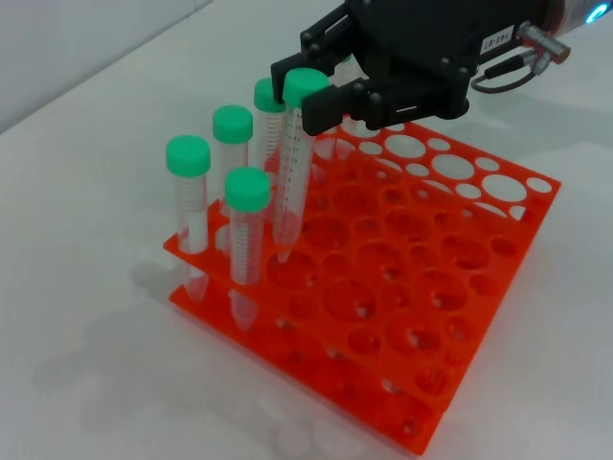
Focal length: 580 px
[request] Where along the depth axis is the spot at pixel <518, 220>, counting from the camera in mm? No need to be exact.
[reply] 371 millimetres
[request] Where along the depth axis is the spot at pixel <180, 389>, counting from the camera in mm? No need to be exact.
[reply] 309 millimetres
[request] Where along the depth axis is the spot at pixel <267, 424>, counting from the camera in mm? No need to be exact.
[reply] 299 millimetres
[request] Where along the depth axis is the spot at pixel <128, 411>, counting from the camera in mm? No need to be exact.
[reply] 297 millimetres
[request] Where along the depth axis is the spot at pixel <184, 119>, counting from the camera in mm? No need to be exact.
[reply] 489 millimetres
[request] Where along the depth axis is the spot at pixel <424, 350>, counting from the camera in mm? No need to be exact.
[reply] 293 millimetres
